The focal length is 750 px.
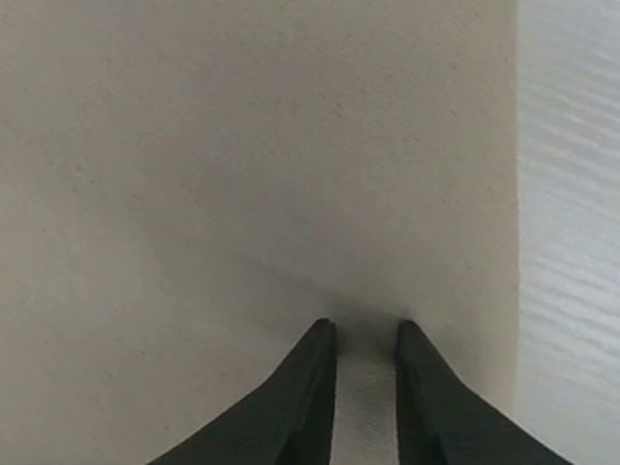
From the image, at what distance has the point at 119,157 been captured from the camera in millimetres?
169

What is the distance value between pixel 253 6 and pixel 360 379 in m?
0.086

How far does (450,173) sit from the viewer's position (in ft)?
0.541

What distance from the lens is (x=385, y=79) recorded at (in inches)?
6.33

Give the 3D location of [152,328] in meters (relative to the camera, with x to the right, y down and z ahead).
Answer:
(-0.037, 0.022, 0.178)

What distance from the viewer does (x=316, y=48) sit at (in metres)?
0.159

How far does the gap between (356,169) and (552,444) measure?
99 millimetres

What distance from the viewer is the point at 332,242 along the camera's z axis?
169mm

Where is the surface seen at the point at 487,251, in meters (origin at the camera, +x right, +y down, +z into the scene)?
(0.041, 0.004, 0.170)

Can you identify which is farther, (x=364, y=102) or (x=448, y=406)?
(x=364, y=102)

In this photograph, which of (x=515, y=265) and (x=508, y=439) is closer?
(x=508, y=439)

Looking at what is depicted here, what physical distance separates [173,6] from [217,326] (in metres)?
0.072

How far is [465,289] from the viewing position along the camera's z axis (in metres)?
0.173

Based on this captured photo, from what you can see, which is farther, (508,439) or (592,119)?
(592,119)

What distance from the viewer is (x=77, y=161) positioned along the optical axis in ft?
0.561

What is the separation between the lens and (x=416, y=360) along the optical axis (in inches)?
5.15

